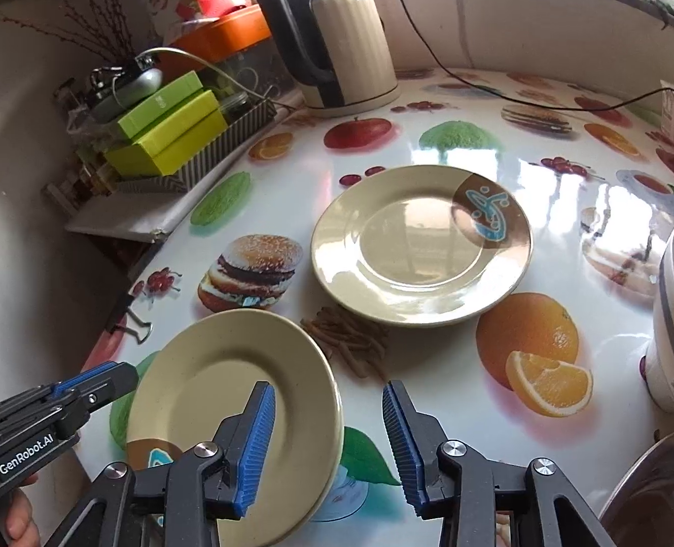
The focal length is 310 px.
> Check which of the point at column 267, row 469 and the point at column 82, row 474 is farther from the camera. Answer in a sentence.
Given the point at column 267, row 469 and the point at column 82, row 474, the farther one from the lens is the point at column 82, row 474.
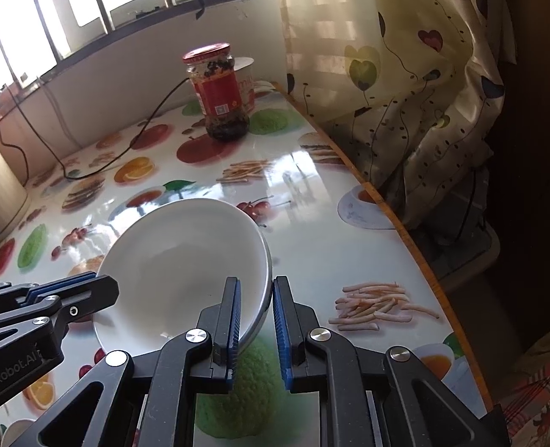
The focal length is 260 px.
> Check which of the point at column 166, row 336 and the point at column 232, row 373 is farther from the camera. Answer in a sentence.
Given the point at column 166, row 336 and the point at column 232, row 373, the farther one from the lens is the point at column 166, row 336.
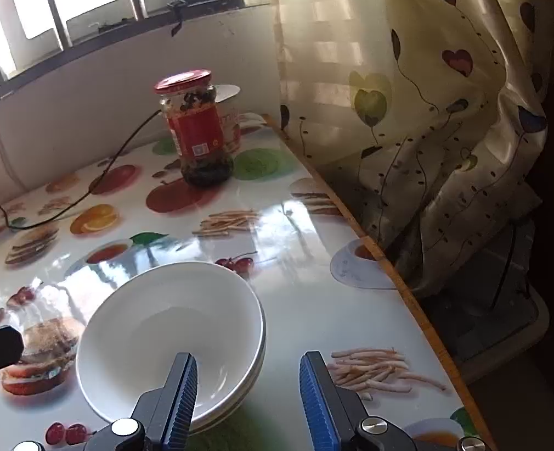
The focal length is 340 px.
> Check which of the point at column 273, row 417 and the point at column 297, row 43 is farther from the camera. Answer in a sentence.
Given the point at column 273, row 417 and the point at column 297, row 43, the farther one from the lens is the point at column 297, row 43.
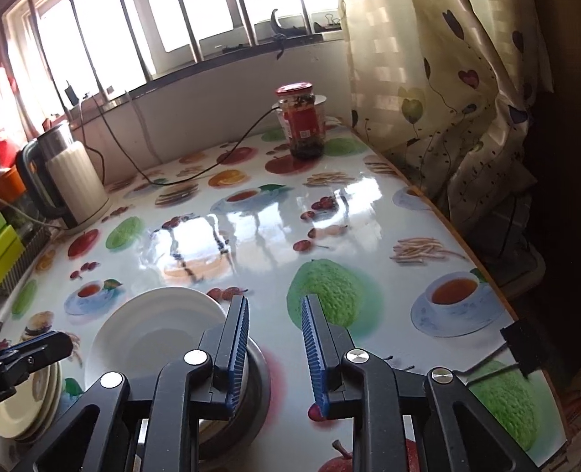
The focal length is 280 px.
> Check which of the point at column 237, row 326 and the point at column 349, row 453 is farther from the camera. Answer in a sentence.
Given the point at column 237, row 326 and the point at column 349, row 453, the farther one from the lens is the point at column 349, row 453.
